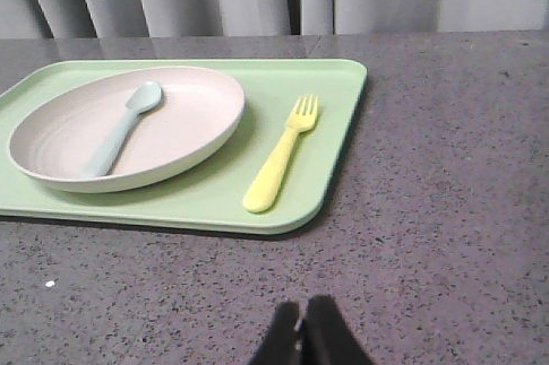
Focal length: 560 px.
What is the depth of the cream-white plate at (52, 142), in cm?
44.5
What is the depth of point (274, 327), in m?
0.100
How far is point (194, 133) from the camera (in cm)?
49.0
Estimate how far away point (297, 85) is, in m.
0.557
